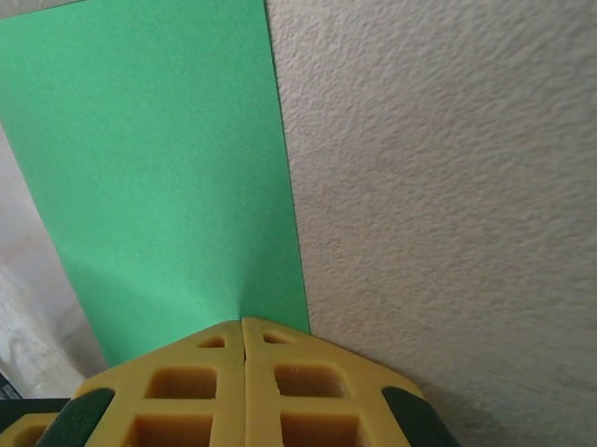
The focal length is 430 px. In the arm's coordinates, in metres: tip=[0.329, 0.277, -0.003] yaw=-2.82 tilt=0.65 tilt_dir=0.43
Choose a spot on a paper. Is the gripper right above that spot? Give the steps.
Paper: at (153, 130)
Going straight down, the gripper lands at: (251, 337)
Offset right in the picture ≈ -0.022 m
Offset up in the picture ≈ 0.044 m
Picture right, in the arm's axes = (cos(yaw), sin(yaw)) = (cos(-2.82), sin(-2.82)) = (-0.949, -0.316)
Picture up, in the arm's axes = (-sin(yaw), cos(yaw)) = (0.316, -0.949)
Move = offset right × picture right + offset up × picture up = -0.022 × (-0.949, -0.316) + 0.044 × (0.316, -0.949) = (0.035, -0.035) m
New position = tip + move = (0.329, 0.277) + (0.035, -0.035) = (0.364, 0.242) m
Distance to move = √(0.035² + (-0.035)²) = 0.049 m
Lined up (within 0.02 m)? 0.049 ≥ 0.02, so no
